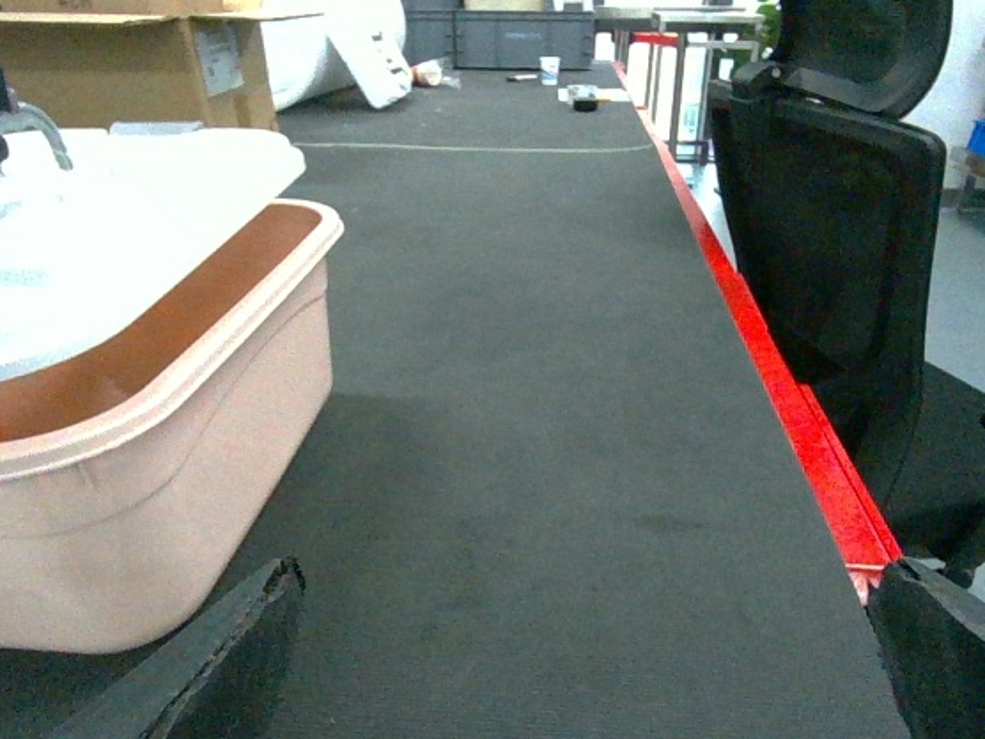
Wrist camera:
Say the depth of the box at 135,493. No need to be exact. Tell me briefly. Somewhere near 294 millimeters.
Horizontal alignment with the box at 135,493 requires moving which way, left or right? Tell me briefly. Left.
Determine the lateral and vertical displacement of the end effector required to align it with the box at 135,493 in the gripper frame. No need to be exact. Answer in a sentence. It's 171 millimeters left and 103 millimeters down in the gripper's frame.
